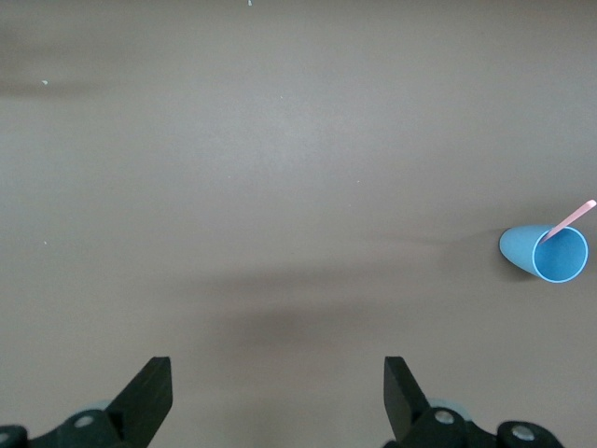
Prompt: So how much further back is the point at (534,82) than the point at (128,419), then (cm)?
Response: Roughly 45.3 cm farther from the camera.

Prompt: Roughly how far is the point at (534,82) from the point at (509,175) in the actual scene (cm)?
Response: Approximately 14.8 cm.

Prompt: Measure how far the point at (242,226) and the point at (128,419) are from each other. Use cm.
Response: Roughly 47.6 cm in a straight line.

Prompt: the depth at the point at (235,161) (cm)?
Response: 57.1 cm from the camera.

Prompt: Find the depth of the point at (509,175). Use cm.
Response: About 58.8 cm from the camera.

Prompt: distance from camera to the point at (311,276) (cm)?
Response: That's 59.9 cm.

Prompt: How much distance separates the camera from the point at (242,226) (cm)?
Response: Somewhere near 58.5 cm.

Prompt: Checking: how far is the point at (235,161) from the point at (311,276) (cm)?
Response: 22.3 cm

